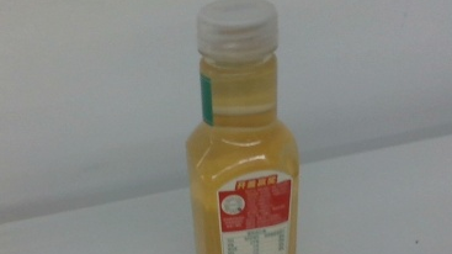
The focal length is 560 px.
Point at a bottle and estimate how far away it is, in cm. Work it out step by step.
Pixel: (244, 159)
Endpoints: (188, 170), (298, 159)
Size in pixels = sqrt((298 - 188)^2 + (170 - 159)^2) = 111 px
Physical size ≈ 6.1 cm
Distance from the camera = focal length * physical size / size in pixels = 560 * 6.1 / 111 = 30.8 cm
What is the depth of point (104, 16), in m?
0.452
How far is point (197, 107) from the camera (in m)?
0.521
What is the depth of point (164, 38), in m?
0.475
